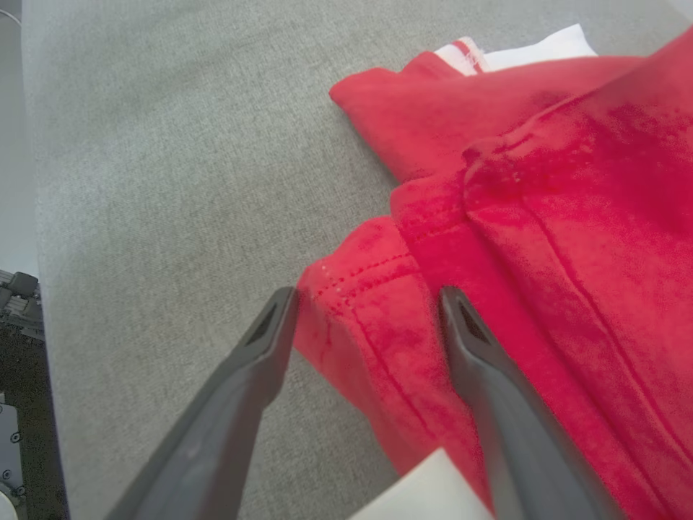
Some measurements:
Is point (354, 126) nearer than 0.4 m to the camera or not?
yes
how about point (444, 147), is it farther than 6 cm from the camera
yes
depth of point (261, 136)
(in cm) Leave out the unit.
16.5
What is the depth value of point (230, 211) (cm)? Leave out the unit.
15.5
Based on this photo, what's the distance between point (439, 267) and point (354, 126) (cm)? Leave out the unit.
8.7
